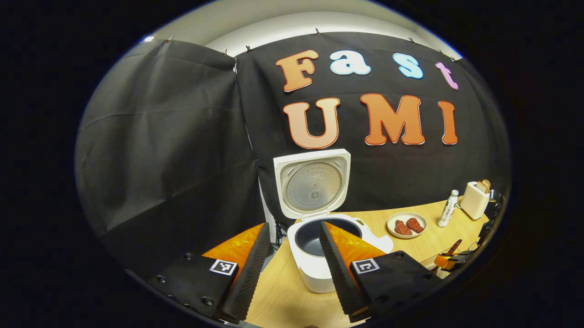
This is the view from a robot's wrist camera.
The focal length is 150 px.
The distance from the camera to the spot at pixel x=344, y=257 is 7.8 centimetres.
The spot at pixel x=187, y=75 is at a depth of 48.4 centimetres.
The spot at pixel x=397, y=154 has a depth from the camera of 60.5 centimetres.
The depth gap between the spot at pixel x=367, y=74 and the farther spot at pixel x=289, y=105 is 25.6 centimetres.
